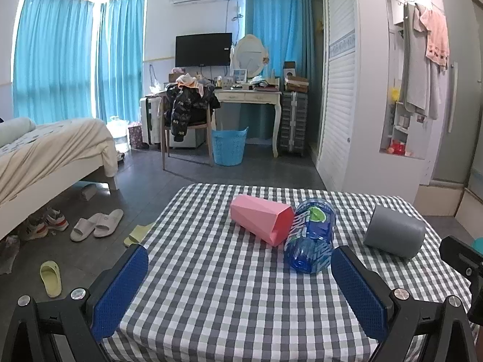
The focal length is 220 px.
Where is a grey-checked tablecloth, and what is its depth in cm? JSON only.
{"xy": [232, 297], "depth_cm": 24.9}
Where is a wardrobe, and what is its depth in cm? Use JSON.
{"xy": [338, 79], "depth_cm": 141.5}
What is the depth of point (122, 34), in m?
2.527
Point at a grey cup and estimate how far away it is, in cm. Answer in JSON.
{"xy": [394, 230], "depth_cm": 28.2}
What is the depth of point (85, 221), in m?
1.093
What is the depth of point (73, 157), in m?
1.113
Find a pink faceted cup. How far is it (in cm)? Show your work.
Pixel: (259, 219)
Endpoints: (256, 236), (264, 199)
Apparent size = √((264 - 256)² + (236 - 199)²) = 38 px
Actual size ≈ 5.9 cm
Depth = focal length × actual size / apparent size = 220 × 5.9 / 38 = 34.2 cm
